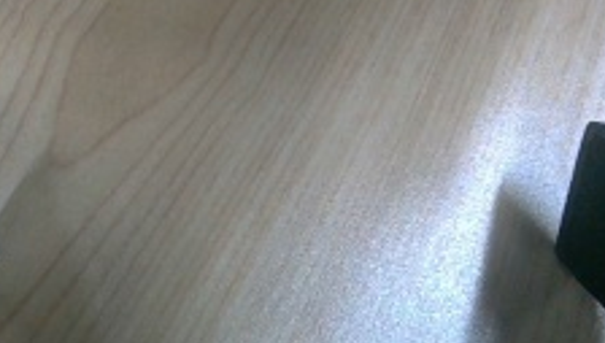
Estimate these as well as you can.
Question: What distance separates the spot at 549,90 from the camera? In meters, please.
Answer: 0.115m.

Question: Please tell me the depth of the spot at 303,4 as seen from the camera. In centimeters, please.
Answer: 11.5cm.

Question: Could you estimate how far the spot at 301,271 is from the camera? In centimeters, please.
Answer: 9.8cm.

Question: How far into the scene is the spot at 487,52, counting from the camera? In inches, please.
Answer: 4.6in.

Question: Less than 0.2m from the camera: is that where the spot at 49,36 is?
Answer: Yes.

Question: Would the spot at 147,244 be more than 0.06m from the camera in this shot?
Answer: Yes.

